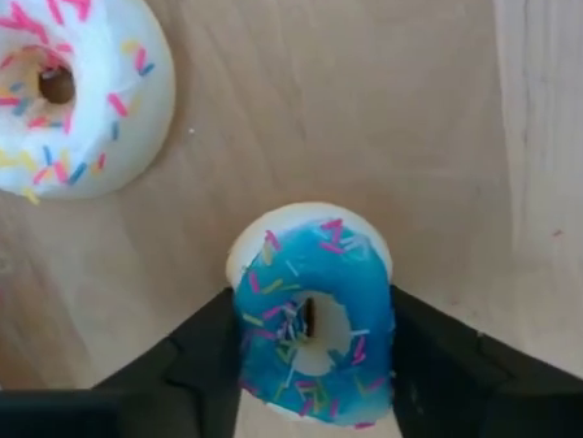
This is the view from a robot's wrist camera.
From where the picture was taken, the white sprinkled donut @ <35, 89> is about 84 millimetres away.
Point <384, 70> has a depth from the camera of 101 millimetres.
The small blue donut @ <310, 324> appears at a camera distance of 94 millimetres.
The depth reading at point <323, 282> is 87 millimetres.
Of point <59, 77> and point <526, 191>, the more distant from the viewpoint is point <526, 191>.
